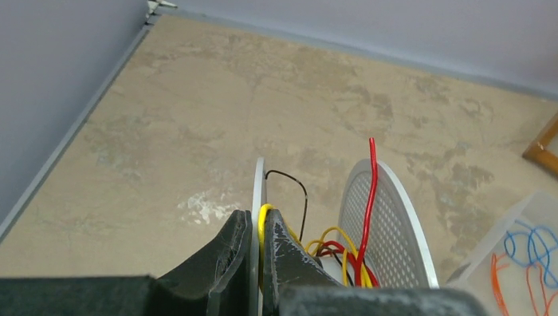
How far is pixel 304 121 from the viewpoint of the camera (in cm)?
52.5

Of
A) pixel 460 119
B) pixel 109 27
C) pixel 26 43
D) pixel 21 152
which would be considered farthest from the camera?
pixel 109 27

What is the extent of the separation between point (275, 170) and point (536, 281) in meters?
0.351

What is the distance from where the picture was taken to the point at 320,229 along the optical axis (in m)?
0.439

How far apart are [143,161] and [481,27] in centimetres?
55.4

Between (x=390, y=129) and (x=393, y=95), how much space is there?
71mm

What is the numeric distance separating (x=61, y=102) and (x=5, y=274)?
24.9 centimetres

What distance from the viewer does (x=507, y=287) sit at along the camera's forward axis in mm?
407

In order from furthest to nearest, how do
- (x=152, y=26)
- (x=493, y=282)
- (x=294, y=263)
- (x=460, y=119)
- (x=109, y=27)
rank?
(x=152, y=26)
(x=109, y=27)
(x=460, y=119)
(x=493, y=282)
(x=294, y=263)

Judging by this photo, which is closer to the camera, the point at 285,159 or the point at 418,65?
the point at 285,159

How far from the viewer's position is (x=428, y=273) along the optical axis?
0.390ft

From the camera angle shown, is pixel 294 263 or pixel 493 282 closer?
pixel 294 263

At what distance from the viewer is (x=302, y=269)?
82 millimetres

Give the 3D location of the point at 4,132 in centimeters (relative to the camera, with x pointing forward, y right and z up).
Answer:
(43.3, -35.2, 3.3)

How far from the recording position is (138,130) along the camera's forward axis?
50.3 centimetres

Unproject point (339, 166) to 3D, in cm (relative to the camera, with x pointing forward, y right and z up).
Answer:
(48.8, 8.6, -1.2)

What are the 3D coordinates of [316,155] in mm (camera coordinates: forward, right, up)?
(495, 54, 4)

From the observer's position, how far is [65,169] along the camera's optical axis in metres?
0.465

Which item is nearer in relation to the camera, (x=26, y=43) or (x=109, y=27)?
(x=26, y=43)

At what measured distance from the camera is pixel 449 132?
0.528m

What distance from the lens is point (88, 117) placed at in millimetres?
514

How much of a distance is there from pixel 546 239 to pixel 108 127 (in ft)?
2.036

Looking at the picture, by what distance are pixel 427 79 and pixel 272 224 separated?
0.555 meters
